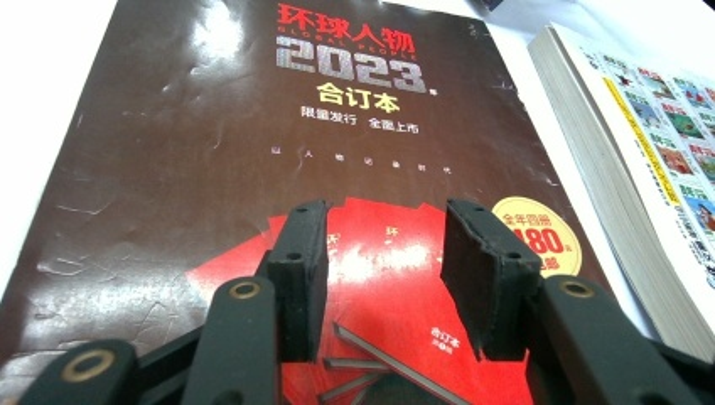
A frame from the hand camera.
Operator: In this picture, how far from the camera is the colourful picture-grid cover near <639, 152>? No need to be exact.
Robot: approximately 194 mm
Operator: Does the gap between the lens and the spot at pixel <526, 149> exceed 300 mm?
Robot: no
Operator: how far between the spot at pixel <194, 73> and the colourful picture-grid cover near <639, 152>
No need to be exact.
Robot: approximately 225 mm
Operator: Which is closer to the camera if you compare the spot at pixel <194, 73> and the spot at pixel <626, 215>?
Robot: the spot at pixel <194, 73>
